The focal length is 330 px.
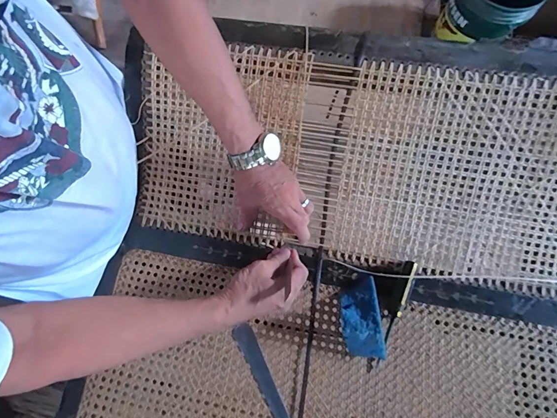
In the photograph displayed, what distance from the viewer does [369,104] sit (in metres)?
0.502

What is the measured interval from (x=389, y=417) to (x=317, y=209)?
30.8 centimetres

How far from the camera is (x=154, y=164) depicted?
0.553m

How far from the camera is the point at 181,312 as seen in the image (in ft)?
1.285

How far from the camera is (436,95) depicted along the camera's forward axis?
1.630 ft

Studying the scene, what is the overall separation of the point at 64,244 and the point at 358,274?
41.2cm

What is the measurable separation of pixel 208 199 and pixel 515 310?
1.629ft

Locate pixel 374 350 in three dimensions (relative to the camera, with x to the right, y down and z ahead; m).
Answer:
(0.131, 0.196, 0.476)

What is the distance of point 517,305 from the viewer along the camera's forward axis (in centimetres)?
53.4

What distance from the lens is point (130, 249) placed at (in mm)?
547

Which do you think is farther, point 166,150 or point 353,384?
point 166,150

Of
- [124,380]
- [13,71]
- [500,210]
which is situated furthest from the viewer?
[500,210]

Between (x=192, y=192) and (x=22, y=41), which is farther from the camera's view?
(x=192, y=192)

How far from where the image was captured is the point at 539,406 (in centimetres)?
49.1

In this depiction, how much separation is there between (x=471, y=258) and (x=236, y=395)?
0.406m

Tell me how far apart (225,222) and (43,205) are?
28.6cm

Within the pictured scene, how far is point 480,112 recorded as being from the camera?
0.496 meters

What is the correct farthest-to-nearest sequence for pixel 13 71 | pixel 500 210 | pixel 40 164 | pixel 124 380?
1. pixel 500 210
2. pixel 124 380
3. pixel 40 164
4. pixel 13 71

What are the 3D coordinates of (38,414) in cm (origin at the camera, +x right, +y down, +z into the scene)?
(-78.8, 67.4, 103.3)

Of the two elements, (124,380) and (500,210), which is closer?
(124,380)

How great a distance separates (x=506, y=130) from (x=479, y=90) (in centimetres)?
6.9

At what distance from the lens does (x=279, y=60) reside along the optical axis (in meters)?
0.496

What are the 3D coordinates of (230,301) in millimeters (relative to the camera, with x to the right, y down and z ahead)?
(-62, 118, 423)
